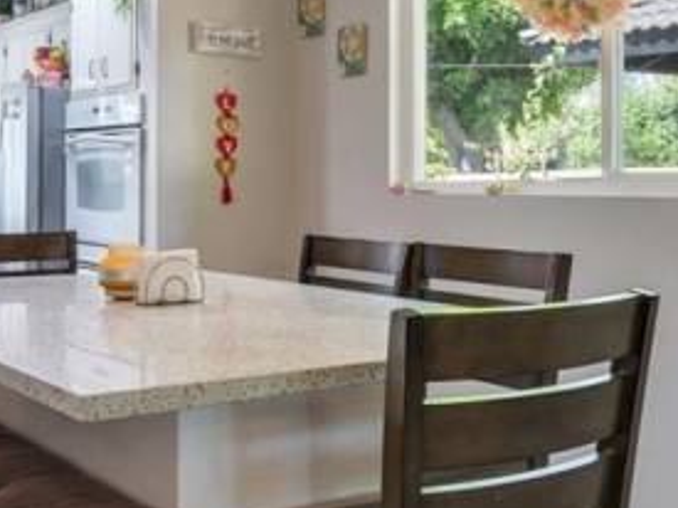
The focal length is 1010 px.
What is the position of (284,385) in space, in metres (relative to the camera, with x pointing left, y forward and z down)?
(0.08, 1.37, 0.18)

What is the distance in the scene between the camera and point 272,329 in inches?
68.7

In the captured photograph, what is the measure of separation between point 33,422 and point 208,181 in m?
2.28

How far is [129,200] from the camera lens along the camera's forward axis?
4237mm

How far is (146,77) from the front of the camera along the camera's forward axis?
409 cm

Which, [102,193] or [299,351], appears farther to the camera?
[102,193]

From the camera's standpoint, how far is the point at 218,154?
422cm

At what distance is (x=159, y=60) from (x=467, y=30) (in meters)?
1.24

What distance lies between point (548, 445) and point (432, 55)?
276cm

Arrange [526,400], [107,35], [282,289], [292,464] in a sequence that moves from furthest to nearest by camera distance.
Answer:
[107,35] → [282,289] → [292,464] → [526,400]

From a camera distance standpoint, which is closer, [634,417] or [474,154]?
[634,417]

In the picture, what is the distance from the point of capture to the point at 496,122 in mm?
3651

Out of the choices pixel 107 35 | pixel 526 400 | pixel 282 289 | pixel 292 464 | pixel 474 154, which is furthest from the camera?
pixel 107 35

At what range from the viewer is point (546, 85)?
11.5 ft

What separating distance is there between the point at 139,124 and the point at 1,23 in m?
2.49

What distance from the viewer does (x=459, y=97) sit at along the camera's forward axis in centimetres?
380

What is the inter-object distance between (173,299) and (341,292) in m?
0.43

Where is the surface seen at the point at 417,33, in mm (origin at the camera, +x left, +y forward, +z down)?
(-294, 3903, -854)

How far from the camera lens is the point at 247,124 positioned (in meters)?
4.31

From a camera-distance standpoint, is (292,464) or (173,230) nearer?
(292,464)

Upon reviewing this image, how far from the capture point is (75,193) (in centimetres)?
476

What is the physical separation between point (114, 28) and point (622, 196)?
7.63 ft

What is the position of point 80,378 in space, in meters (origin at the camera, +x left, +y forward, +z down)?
(0.33, 1.28, 0.16)
